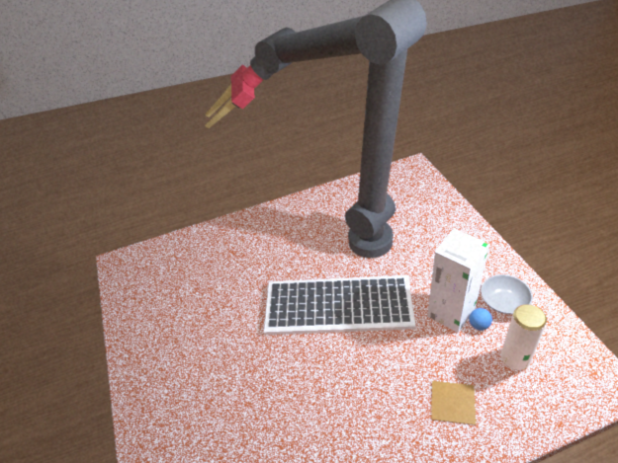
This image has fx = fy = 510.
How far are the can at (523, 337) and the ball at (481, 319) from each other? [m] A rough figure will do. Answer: 0.12 m
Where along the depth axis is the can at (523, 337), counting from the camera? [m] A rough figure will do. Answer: 0.85 m
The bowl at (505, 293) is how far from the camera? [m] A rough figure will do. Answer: 1.05 m
